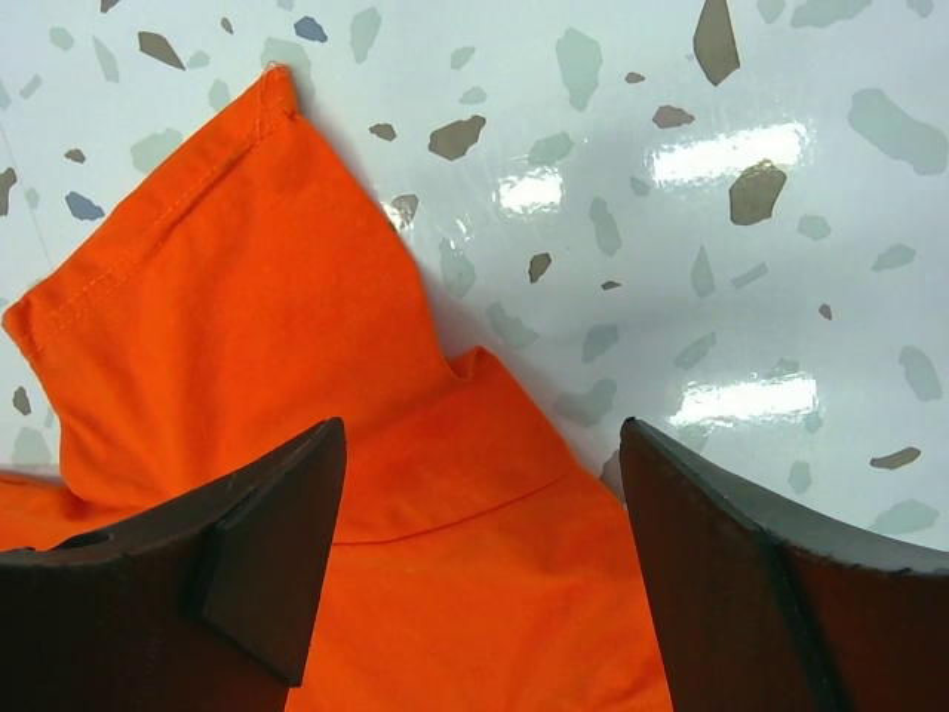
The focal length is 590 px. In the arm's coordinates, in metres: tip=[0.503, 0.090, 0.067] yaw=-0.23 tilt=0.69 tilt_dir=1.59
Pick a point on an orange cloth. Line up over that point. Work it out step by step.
Orange cloth: pixel (242, 307)
Where the gripper would land: (508, 391)
Gap right in the image ≈ -0.097 m
Gap up in the image ≈ 0.024 m
Image right, in the arm's axes = (cos(yaw), sin(yaw)) = (cos(-0.23), sin(-0.23)) = (0.974, -0.228)
Image up, in the arm's axes = (-sin(yaw), cos(yaw)) = (0.228, 0.974)
Move = gap right × image right + gap up × image up = -0.097 × (0.974, -0.228) + 0.024 × (0.228, 0.974) = (-0.089, 0.045) m
New position = tip + move = (0.503, 0.090) + (-0.089, 0.045) = (0.414, 0.135) m
Distance to move = √((-0.089)² + 0.045²) = 0.100 m
Lined up before the move (within 0.02 m)? 0.100 ≥ 0.02, so no
